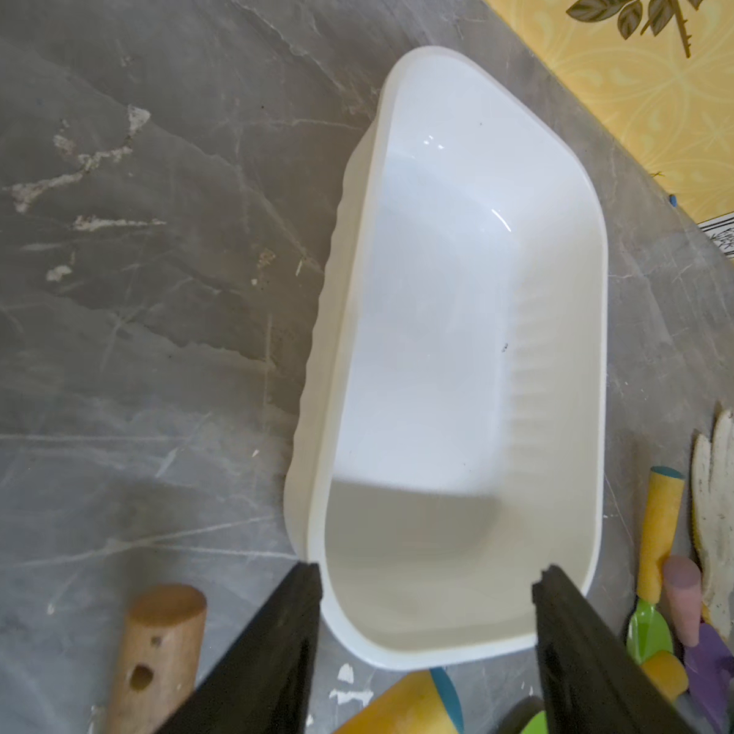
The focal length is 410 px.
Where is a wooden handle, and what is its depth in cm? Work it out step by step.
Position in the image: (166, 615)
Edges: (120, 654), (196, 669)
Apparent size = √((196 − 120)² + (669 − 654)²) = 77 px
True size ≈ 2.2 cm
Distance from the camera = focal length × true size / apparent size = 410 × 2.2 / 77 = 11.7 cm
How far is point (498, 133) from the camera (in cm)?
23.3
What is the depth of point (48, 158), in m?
0.151
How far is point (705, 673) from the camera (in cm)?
38.8
